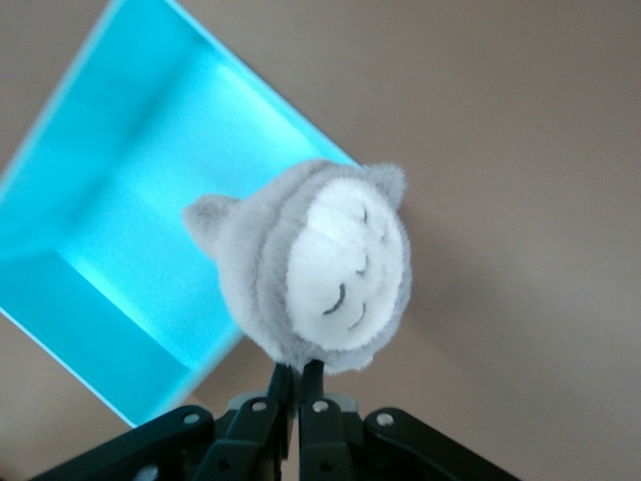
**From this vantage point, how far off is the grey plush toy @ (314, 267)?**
about 129 mm

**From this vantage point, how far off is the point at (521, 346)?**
about 405 mm

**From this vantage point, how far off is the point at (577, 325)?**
about 393 mm

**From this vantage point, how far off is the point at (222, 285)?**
about 137 mm

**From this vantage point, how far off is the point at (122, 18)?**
about 308 mm

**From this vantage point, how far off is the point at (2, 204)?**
about 353 mm

